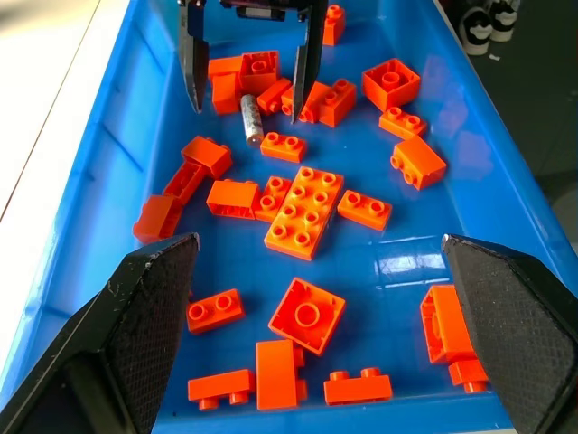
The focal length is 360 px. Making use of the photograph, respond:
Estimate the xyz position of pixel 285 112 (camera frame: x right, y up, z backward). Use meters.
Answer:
(-0.002, 0.079, -0.263)

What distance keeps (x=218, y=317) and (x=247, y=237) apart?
0.175 ft

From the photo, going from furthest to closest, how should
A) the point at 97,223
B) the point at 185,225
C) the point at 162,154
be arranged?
1. the point at 162,154
2. the point at 185,225
3. the point at 97,223

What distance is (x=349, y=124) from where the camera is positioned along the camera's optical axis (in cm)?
25.5

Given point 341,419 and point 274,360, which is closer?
point 341,419

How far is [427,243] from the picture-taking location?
0.202 m

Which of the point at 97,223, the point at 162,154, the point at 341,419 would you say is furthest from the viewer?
the point at 162,154

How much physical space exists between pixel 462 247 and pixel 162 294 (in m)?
0.073

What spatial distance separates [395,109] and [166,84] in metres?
0.191

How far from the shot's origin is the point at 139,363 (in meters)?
0.064

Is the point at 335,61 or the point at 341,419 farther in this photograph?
the point at 335,61

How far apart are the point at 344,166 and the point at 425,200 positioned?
0.056 metres

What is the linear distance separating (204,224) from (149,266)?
0.513 feet

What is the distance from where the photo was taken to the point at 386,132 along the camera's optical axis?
24.7cm

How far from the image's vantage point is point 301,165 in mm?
240

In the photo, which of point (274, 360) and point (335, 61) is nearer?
point (274, 360)

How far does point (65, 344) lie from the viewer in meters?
0.057

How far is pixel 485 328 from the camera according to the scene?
7.9 centimetres

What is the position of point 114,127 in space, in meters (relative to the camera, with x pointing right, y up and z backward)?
(-0.108, 0.057, -0.219)

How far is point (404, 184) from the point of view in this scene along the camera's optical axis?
0.223m

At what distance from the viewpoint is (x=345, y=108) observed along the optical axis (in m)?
0.255

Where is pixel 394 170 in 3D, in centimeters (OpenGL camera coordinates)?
(6.8, 3.2, -23.0)

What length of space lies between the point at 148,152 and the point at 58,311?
133mm
